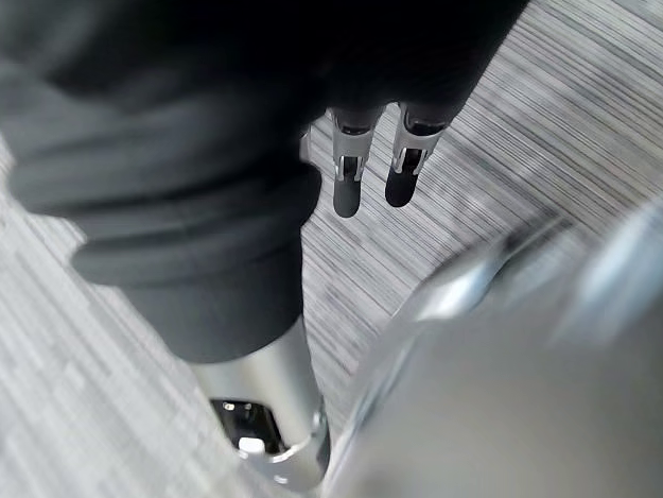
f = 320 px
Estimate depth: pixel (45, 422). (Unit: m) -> 0.833 m
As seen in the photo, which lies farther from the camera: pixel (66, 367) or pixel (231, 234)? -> Pixel (66, 367)
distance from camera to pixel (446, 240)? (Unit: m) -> 0.459 m
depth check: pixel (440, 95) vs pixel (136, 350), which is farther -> Pixel (136, 350)
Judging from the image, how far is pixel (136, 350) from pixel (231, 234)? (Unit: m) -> 0.798 m
